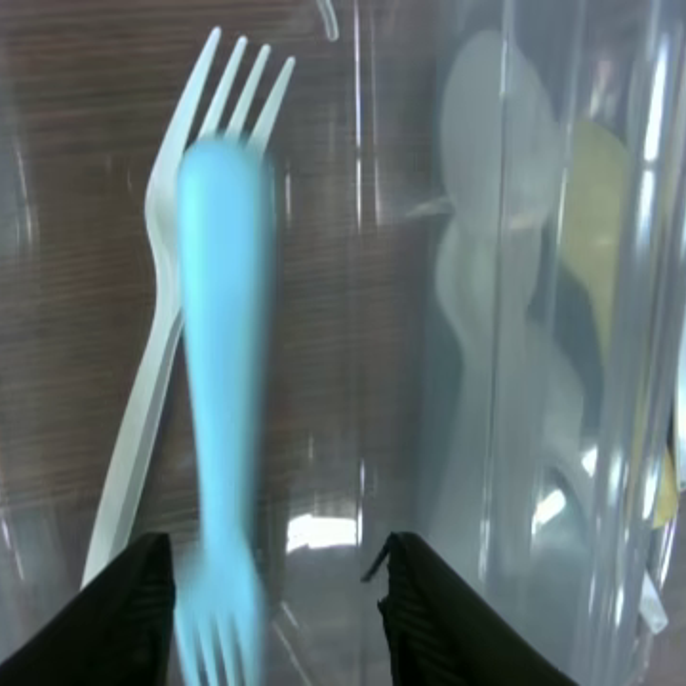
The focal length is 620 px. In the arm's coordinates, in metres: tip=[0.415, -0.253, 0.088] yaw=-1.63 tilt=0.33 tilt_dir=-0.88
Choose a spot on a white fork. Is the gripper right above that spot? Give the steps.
White fork: at (141, 416)
Going straight down, the gripper lands at: (204, 385)
Offset right in the picture ≈ -0.018 m
Offset up in the picture ≈ -0.009 m
Picture right, in the arm's axes = (cos(yaw), sin(yaw)) = (cos(-1.63), sin(-1.63)) = (-0.059, -0.998)
Picture up, in the arm's axes = (-sin(yaw), cos(yaw)) = (0.998, -0.059)
Move = offset right × picture right + offset up × picture up = -0.018 × (-0.059, -0.998) + (-0.009) × (0.998, -0.059) = (-0.008, 0.018) m
Goal = tip + move = (0.415, -0.253) + (-0.008, 0.018) = (0.407, -0.235) m
Length of the move = √((-0.008)² + 0.018²) = 0.01970 m
Lined up (within 0.02 m)? 0.01970 < 0.02, so yes
